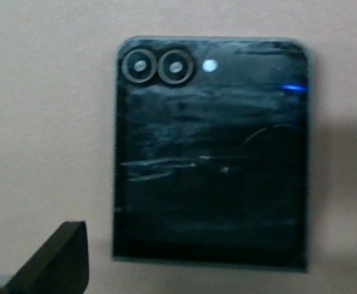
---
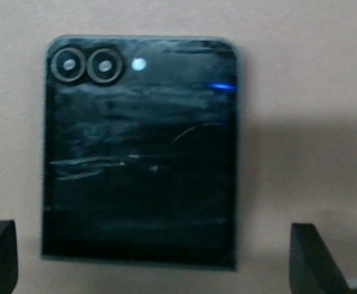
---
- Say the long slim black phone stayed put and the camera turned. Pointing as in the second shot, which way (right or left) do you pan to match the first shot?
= left
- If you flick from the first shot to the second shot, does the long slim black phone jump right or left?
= left
